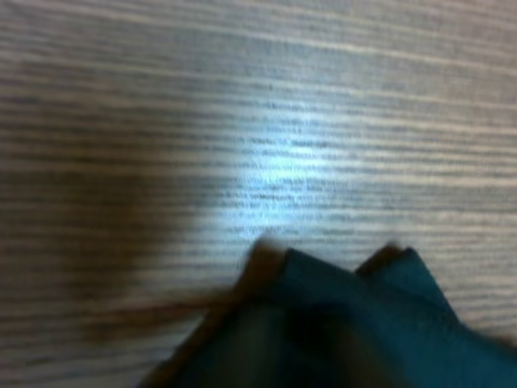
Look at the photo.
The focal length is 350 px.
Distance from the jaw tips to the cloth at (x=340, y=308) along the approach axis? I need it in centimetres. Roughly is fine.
about 1 cm
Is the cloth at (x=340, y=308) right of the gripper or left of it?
right
